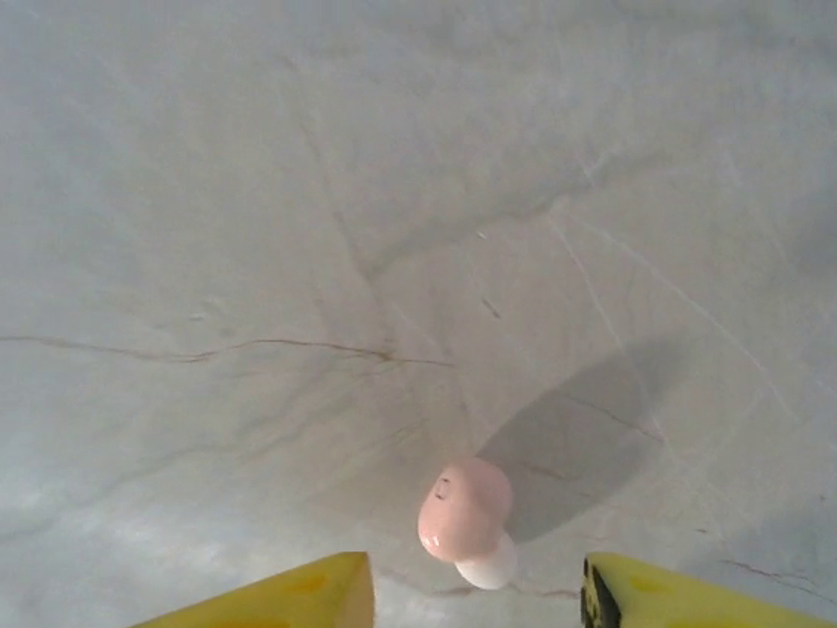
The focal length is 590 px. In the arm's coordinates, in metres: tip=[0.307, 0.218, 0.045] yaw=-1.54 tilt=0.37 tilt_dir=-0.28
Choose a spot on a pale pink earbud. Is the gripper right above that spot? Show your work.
Pale pink earbud: at (479, 486)
Going straight down, the gripper lands at: (458, 511)
Gap right in the image: about 0.004 m
Gap up in the image: about 0.007 m
Image right, in the arm's axes = (cos(yaw), sin(yaw)) = (cos(-1.54), sin(-1.54)) = (0.031, -1.000)
Image up, in the arm's axes = (-sin(yaw), cos(yaw)) = (1.000, 0.031)
Move = gap right * image right + gap up * image up = 0.004 * (0.031, -1.000) + 0.007 * (1.000, 0.031) = (0.007, -0.004) m
New position = tip + move = (0.307, 0.218) + (0.007, -0.004) = (0.314, 0.214) m
Length of the move = sqrt(0.007^2 + (-0.004)^2) = 0.008 m
Lined up (within 0.02 m)? 0.008 < 0.02, so yes
